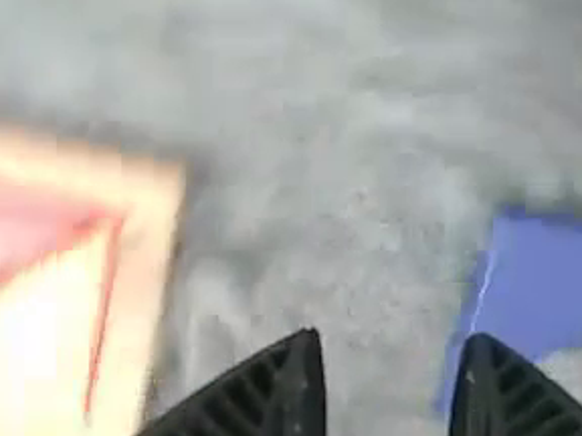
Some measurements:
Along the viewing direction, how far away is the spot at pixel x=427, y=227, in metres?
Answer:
approx. 0.191 m
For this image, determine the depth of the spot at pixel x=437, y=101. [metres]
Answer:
approx. 0.184 m
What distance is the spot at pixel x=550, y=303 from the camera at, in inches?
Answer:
approx. 7.4 in
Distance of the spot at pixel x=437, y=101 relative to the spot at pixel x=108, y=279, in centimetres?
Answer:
approx. 7.6 cm
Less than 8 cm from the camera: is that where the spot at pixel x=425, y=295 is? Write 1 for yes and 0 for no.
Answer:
0
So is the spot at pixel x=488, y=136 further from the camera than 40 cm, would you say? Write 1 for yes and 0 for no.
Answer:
0
